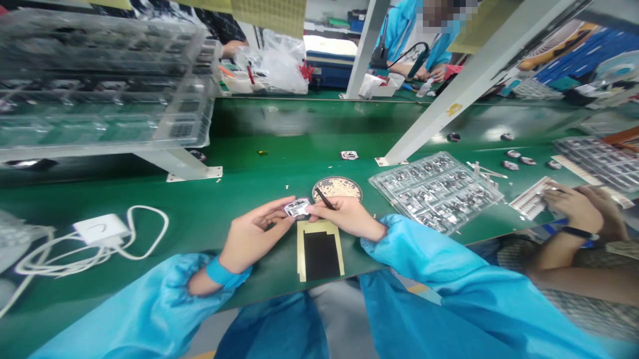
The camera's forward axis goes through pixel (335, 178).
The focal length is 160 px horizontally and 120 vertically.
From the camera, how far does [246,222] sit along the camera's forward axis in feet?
0.734

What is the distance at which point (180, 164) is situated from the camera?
280 millimetres

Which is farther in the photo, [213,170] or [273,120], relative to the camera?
[273,120]

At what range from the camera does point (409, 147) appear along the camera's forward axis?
36.7cm

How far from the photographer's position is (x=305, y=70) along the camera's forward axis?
553mm

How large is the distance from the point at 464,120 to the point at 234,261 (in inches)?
61.26

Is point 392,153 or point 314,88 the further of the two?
point 314,88

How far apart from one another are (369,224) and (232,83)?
69.2cm

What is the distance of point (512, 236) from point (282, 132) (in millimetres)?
1149

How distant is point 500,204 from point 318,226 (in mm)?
527

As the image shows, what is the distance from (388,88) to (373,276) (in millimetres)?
847

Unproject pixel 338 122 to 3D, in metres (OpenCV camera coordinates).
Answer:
(0.014, -0.366, 0.765)

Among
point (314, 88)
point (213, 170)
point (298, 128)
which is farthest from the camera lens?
point (298, 128)

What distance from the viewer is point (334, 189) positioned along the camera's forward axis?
367 mm

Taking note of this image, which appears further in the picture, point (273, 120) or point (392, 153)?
point (273, 120)

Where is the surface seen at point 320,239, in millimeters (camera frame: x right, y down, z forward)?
(-30, 160, 306)

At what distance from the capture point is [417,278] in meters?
0.267

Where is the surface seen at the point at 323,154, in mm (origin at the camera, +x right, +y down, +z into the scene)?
(-34, -91, 445)

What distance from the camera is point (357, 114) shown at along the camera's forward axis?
2.478 feet

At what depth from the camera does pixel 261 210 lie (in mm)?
238

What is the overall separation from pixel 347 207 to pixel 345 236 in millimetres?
112

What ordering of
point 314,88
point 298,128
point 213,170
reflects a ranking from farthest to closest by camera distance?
point 298,128, point 314,88, point 213,170

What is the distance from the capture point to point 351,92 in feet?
2.020
